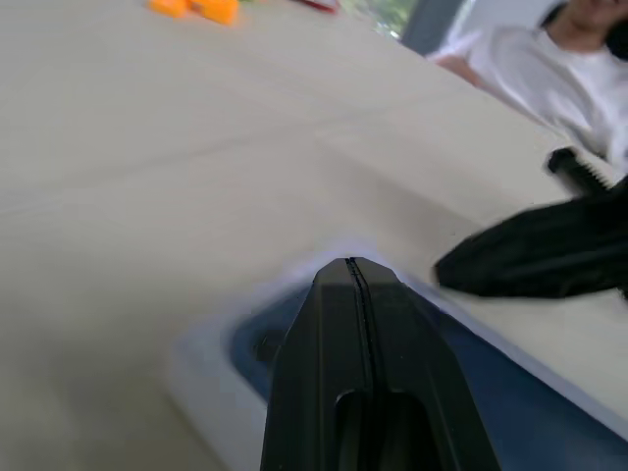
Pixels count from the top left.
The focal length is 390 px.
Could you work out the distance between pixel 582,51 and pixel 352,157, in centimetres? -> 87.4 centimetres
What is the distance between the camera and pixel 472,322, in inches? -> 6.2 inches
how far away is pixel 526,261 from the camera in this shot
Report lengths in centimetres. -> 13.3 centimetres
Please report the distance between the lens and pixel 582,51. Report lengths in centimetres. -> 83.1 centimetres
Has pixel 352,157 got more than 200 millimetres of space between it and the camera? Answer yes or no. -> yes
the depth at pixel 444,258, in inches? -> 5.8 inches
